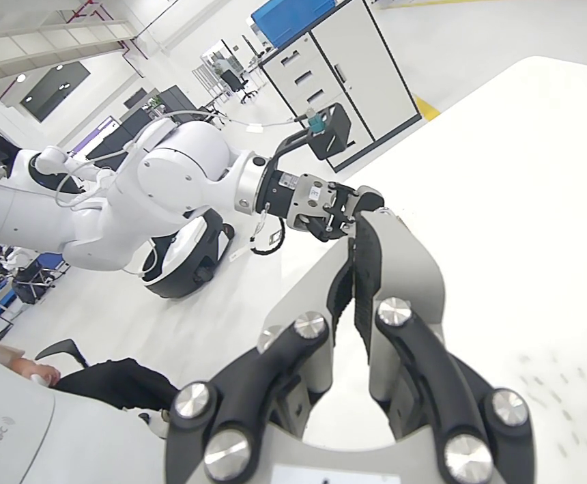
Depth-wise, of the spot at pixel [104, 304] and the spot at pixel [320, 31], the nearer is the spot at pixel [320, 31].
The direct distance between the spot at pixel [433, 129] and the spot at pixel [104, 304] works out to 13 ft.
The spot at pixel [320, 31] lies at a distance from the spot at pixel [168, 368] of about 7 ft.
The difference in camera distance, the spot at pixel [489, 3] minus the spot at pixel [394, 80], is 4 ft.
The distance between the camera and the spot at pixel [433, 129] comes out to 2 ft.
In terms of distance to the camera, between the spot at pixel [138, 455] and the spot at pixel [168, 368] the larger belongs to the spot at pixel [168, 368].
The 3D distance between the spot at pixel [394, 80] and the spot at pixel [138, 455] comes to 8 ft.
